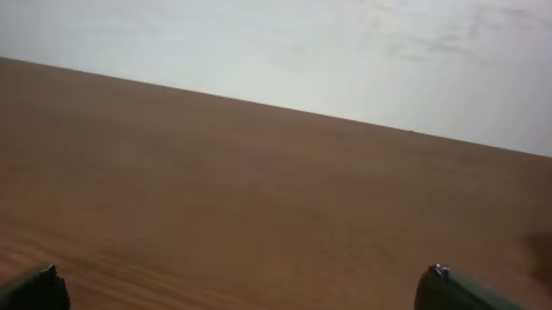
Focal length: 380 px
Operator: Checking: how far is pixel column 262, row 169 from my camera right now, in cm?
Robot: Approximately 46.4 cm.
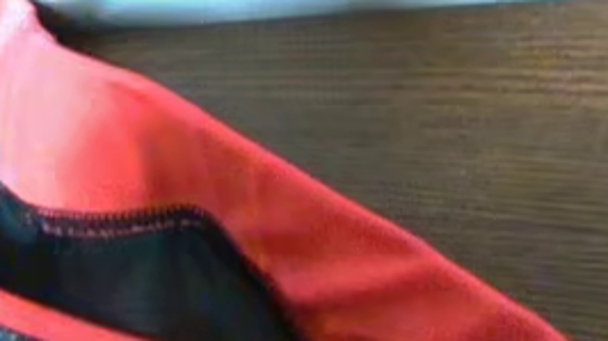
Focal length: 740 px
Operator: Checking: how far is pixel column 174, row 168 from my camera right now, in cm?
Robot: Approximately 17.7 cm.
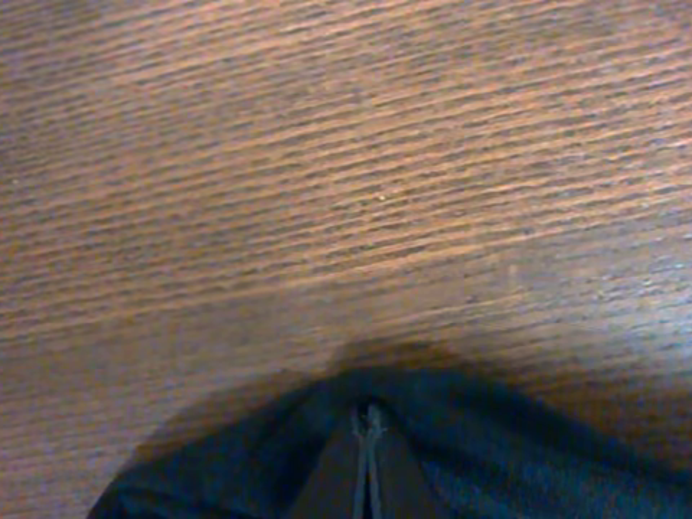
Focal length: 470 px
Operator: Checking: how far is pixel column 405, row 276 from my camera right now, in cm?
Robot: Approximately 9.8 cm.
